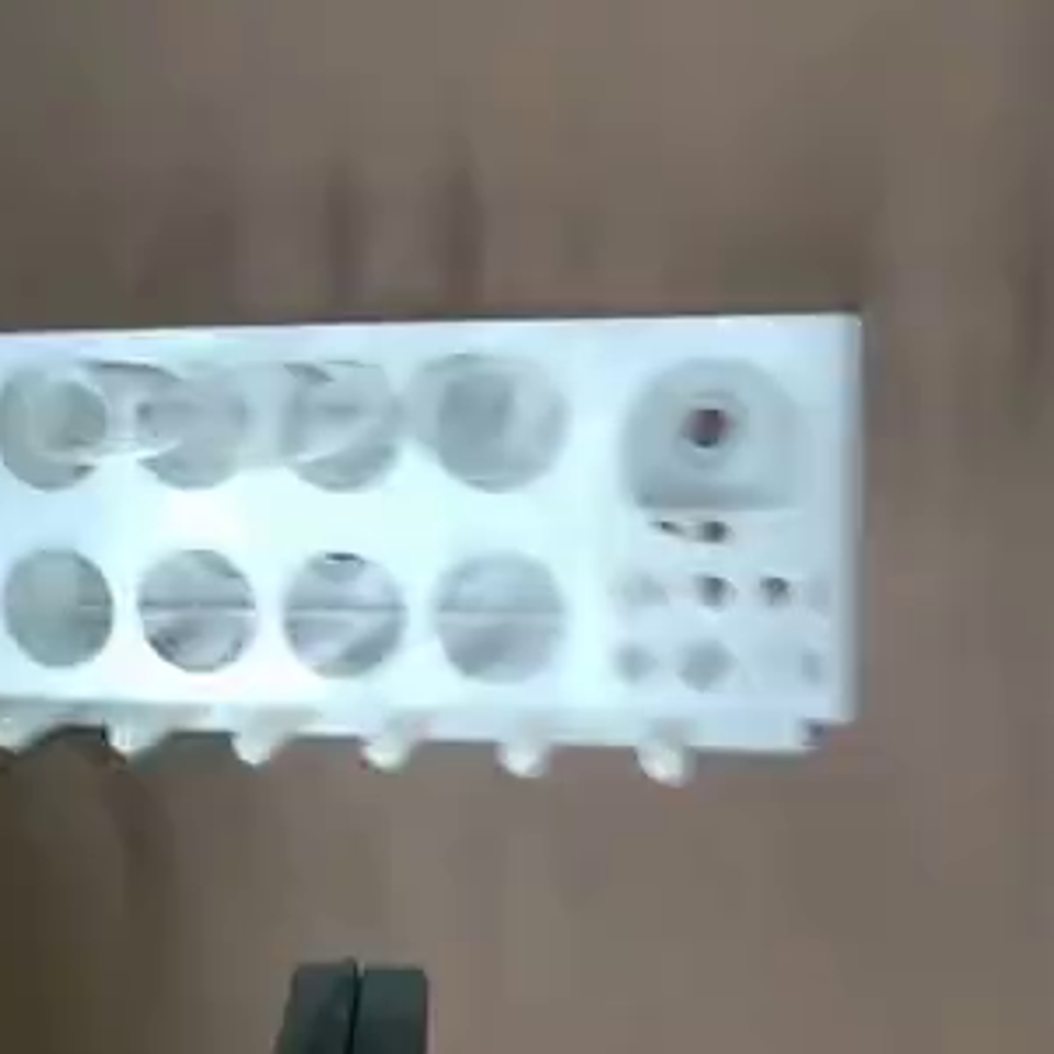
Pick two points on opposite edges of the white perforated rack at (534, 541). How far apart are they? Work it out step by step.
True size ≈ 8.0 cm
Edges: (271, 330), (280, 743)
Size in the image = √((280 − 271)² + (743 − 330)²) = 413 px
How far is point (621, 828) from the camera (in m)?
0.338
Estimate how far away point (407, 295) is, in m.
0.330
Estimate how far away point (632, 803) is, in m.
0.337
